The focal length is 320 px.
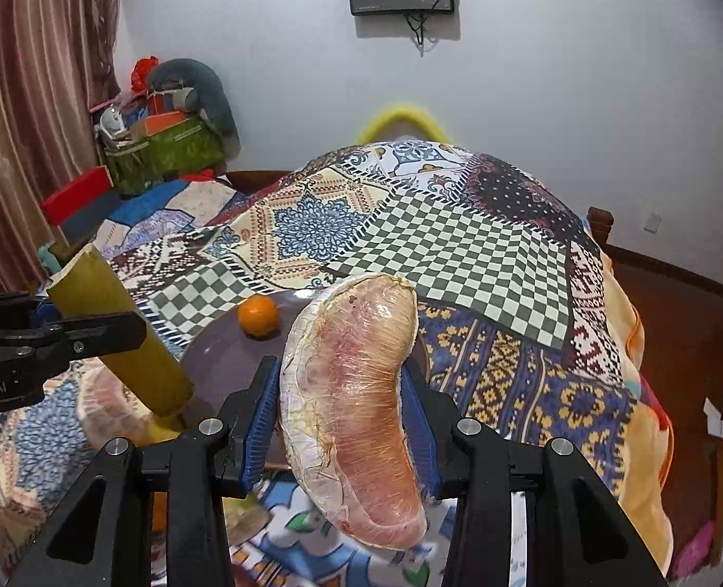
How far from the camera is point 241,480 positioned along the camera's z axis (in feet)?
0.20

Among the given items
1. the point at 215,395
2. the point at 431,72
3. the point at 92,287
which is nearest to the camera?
the point at 92,287

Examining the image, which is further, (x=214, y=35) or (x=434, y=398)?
(x=214, y=35)

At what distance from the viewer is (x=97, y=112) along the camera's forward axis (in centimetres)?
113.5

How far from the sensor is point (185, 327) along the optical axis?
279mm

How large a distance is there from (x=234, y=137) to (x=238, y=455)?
176.2 centimetres

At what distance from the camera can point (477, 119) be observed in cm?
108.4

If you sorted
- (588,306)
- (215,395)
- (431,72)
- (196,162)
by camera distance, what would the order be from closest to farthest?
(215,395) → (588,306) → (431,72) → (196,162)

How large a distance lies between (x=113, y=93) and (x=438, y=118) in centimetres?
184.2

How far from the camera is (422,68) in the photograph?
1.01 m

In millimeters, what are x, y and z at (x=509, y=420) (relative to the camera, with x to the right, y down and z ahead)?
(108, 91, 203)

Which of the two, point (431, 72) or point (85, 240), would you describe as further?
point (431, 72)

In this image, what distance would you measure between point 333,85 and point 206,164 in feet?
2.50

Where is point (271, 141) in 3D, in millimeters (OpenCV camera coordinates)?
(-435, -758, 1436)

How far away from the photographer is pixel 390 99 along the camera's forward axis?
1141 mm

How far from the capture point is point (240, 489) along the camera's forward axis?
0.06 meters

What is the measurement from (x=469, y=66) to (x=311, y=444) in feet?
4.30

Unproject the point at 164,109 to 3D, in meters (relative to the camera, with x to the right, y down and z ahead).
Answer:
(-0.946, -0.905, 1.172)

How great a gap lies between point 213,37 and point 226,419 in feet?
5.81

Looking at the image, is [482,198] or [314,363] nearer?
[314,363]

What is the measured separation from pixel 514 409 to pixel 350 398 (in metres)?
0.17

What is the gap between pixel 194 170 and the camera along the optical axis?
1364 mm

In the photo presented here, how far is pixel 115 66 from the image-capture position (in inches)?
45.40
